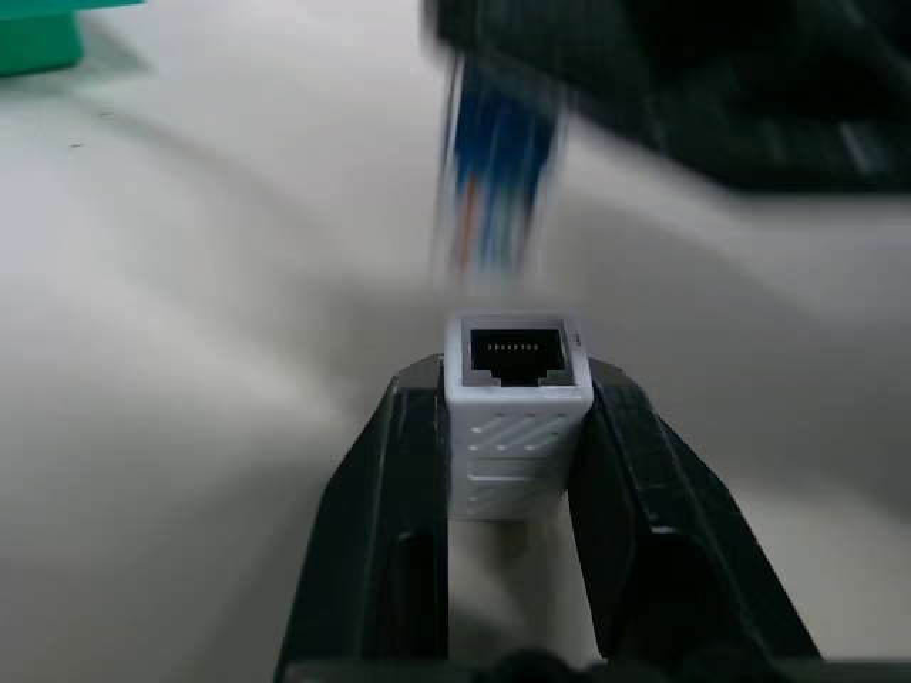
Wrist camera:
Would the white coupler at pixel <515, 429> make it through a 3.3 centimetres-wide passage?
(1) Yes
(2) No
(1)
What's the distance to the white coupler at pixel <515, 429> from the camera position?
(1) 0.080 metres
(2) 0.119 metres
(1)
